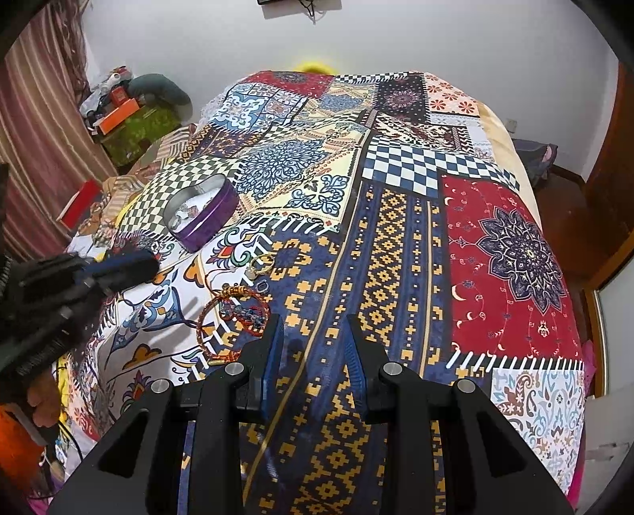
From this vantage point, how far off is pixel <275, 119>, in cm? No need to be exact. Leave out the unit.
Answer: 50
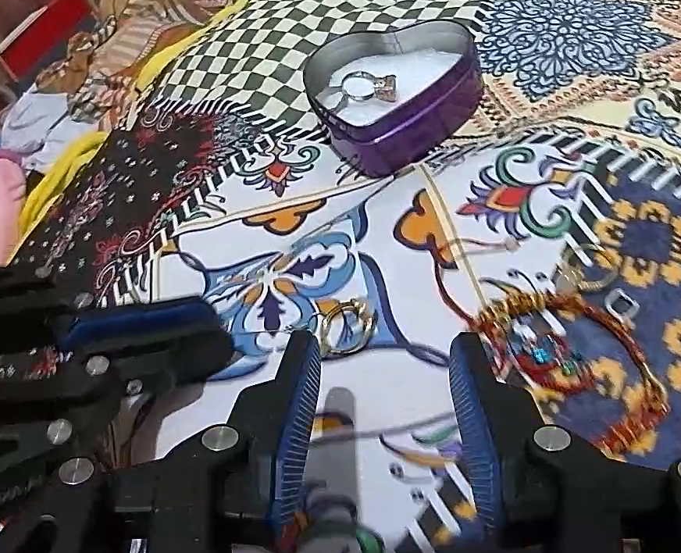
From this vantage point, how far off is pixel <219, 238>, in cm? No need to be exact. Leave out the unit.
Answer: 24
